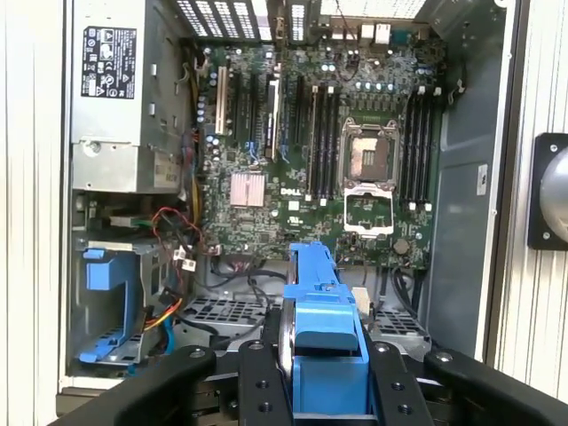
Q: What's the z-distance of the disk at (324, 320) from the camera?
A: That's 0.100 m.
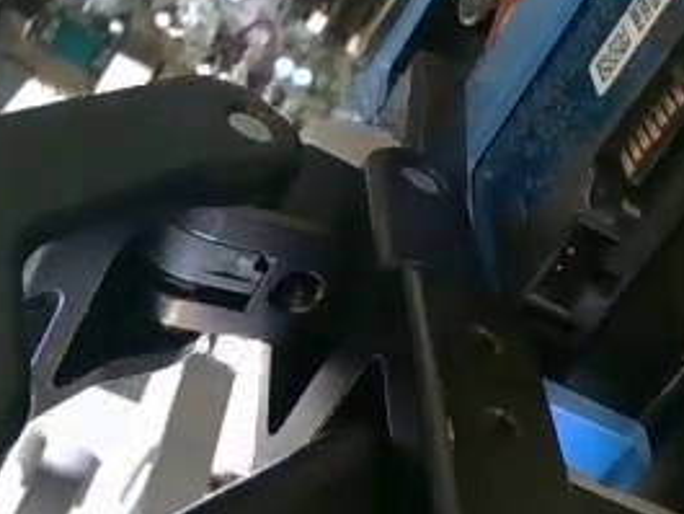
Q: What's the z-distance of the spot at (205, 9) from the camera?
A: That's 0.474 m.
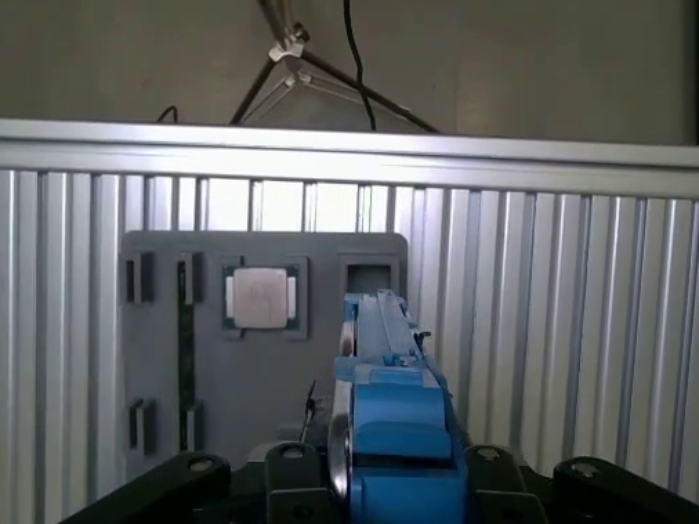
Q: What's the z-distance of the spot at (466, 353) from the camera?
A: That's 0.401 m.
